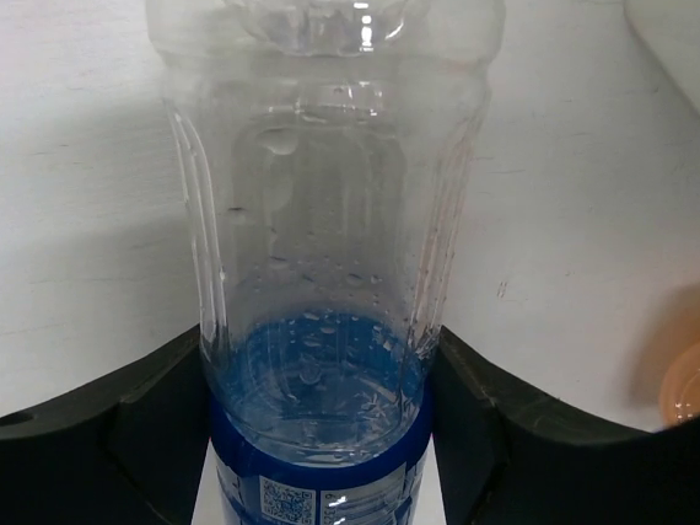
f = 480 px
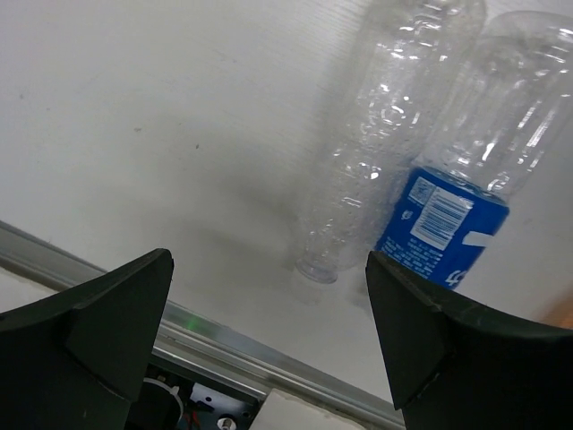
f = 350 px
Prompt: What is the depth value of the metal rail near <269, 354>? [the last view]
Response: 0.324 m

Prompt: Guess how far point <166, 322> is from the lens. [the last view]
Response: 0.331 m

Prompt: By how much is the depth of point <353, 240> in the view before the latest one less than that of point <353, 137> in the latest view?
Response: 0.103 m

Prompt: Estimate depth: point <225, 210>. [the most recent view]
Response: 0.282 m

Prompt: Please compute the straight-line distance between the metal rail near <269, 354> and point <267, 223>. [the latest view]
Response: 0.129 m

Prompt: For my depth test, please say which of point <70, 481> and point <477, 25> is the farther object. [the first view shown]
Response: point <477, 25>

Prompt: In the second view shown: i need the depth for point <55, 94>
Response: 0.268 m

